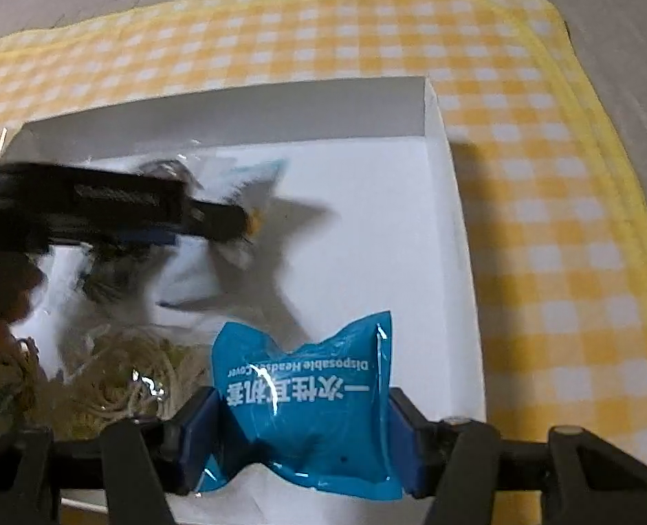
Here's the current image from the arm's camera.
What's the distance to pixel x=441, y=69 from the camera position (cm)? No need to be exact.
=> 40 cm
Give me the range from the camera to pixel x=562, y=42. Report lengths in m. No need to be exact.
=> 0.42 m
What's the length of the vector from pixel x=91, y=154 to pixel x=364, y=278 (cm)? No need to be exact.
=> 24 cm
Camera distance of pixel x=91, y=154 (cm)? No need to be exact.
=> 37 cm
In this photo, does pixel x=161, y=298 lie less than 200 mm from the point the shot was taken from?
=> No
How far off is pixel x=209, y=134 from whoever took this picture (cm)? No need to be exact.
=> 36 cm
